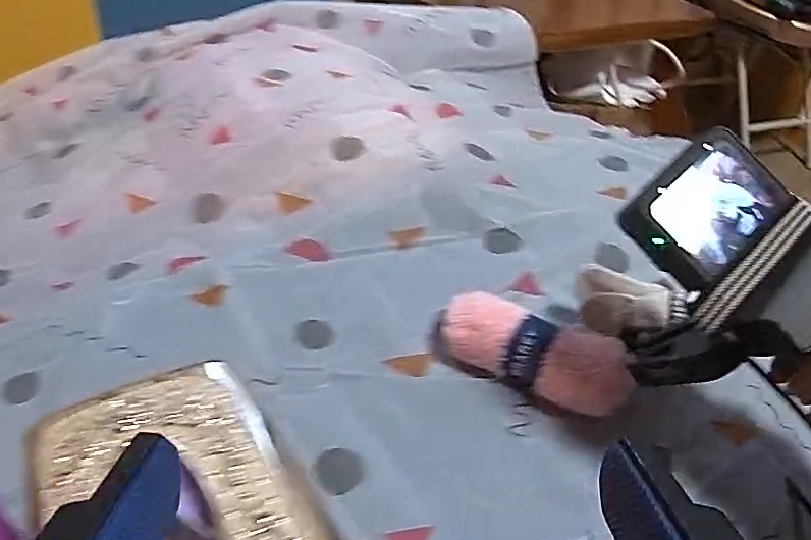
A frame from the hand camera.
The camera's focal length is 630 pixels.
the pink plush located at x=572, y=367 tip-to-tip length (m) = 0.133
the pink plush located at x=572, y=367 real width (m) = 0.047
